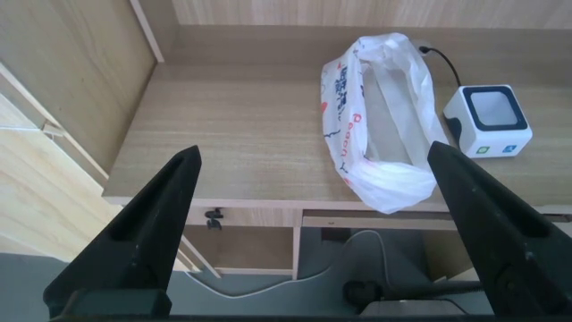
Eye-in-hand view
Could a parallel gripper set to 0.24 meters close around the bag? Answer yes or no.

Yes.

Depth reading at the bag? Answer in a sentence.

The bag has a depth from the camera of 0.522 meters.

